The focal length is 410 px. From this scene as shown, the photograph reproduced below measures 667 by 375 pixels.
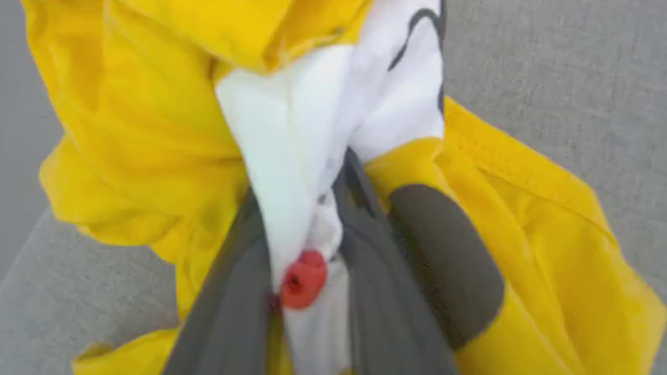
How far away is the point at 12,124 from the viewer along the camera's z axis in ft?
1.95

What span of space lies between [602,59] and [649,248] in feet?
0.24

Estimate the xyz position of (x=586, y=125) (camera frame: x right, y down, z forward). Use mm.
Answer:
(93, -23, 155)

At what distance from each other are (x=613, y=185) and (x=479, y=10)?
8.8 cm

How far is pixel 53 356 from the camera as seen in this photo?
0.16 metres

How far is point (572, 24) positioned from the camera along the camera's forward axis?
0.558ft

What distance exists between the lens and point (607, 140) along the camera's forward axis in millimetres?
153

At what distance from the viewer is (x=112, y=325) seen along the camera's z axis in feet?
0.53

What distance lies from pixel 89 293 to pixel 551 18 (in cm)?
22.7

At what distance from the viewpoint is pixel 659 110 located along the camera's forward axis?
15.5 centimetres

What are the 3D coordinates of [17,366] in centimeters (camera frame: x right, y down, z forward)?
(-13.3, 7.6, 16.7)

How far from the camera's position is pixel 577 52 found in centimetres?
16.5

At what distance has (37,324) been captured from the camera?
171 millimetres

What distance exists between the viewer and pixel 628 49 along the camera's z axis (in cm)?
16.4

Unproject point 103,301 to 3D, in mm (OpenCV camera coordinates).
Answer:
(-95, 47, 166)
